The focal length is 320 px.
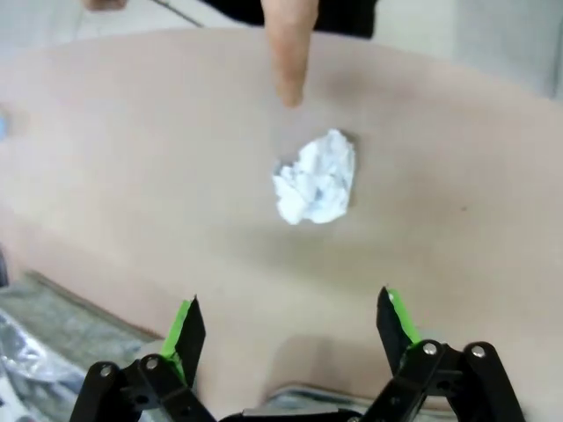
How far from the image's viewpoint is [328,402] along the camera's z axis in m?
0.242

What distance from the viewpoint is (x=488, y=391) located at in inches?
2.69

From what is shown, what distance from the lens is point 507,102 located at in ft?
0.562

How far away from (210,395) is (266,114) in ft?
0.876

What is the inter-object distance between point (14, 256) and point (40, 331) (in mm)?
183

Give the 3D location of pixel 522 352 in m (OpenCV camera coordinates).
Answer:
(0.209, 0.115, 0.201)

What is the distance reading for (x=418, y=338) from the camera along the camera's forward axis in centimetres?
9.8

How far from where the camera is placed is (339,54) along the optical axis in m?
0.197

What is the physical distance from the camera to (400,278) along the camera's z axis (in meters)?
0.217

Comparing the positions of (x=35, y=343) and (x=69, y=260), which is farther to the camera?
(x=69, y=260)

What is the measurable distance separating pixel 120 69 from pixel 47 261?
0.809 ft

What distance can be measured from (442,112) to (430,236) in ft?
0.281

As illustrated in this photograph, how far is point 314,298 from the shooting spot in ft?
0.778

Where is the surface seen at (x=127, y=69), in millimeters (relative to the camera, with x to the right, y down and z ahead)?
(-134, -133, 241)

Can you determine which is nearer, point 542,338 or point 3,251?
point 542,338

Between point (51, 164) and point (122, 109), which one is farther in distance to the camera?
point (51, 164)

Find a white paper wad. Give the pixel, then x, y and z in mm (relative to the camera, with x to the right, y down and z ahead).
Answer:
(317, 179), at (24, -25, 199)

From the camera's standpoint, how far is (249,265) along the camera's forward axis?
24.6cm
